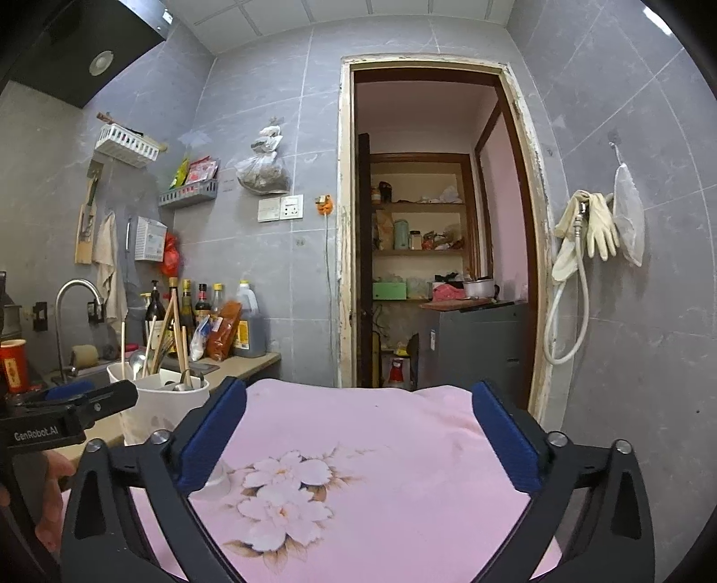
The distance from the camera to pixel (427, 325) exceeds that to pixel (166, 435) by 1333 millimeters.
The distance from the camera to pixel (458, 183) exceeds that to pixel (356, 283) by 1076 millimeters.
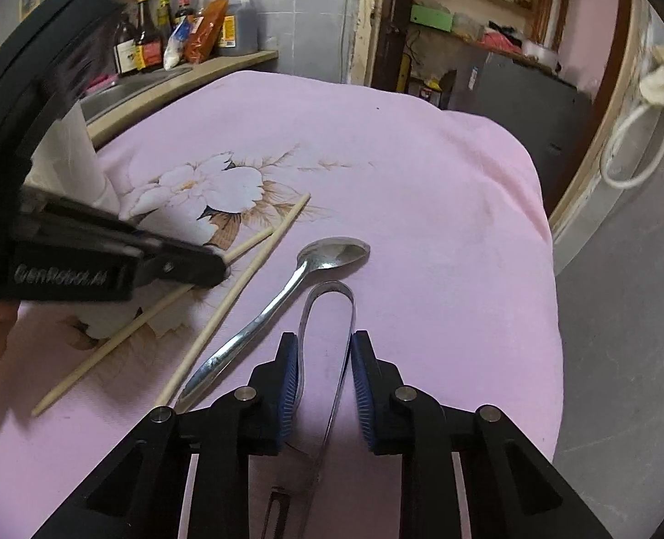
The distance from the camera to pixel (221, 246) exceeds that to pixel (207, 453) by 105 millimeters.
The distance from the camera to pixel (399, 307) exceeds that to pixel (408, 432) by 75 millimeters.
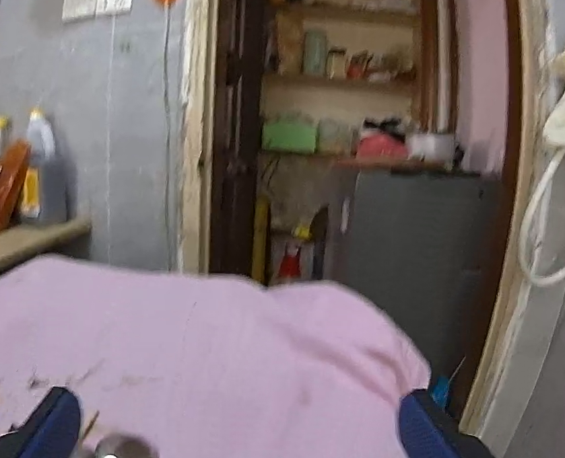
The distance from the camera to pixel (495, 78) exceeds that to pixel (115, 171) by 458 millimeters.
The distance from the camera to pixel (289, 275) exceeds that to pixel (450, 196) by 663 millimeters.
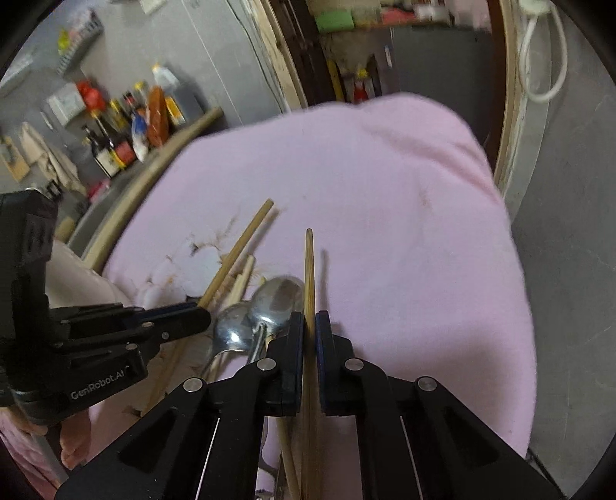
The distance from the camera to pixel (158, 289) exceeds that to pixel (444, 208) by 47 millimeters.
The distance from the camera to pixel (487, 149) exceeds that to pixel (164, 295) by 480 millimeters.
